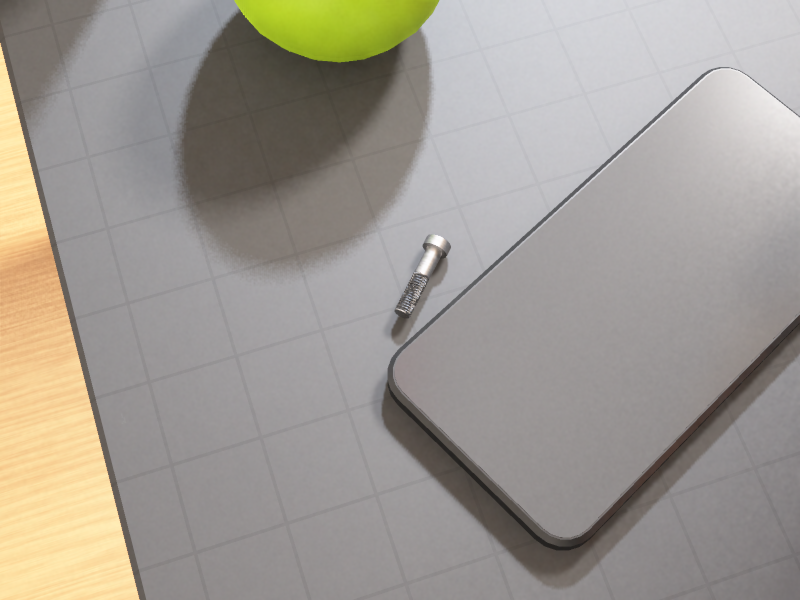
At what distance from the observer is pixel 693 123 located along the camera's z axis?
0.381 metres

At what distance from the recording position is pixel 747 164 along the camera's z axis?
1.233ft

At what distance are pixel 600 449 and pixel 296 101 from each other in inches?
5.58

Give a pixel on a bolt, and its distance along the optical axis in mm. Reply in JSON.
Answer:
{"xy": [422, 273], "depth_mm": 362}

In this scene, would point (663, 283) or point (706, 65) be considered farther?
point (706, 65)

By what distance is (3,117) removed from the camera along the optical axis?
145.9 cm

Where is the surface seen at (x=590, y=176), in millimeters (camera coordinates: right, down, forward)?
(56, -36, 375)

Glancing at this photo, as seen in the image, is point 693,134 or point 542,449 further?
point 693,134

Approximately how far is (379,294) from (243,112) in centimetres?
7.4

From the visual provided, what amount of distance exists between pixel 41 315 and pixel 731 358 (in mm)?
1118

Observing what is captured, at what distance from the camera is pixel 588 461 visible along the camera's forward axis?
33.9cm

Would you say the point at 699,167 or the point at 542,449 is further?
the point at 699,167

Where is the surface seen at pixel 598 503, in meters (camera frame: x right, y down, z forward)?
(0.052, 0.054, 0.335)

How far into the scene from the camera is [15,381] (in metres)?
1.333

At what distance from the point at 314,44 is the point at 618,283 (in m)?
0.110

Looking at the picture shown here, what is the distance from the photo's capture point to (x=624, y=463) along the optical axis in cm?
33.9

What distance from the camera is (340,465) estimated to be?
13.63 inches

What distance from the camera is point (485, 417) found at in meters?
0.344
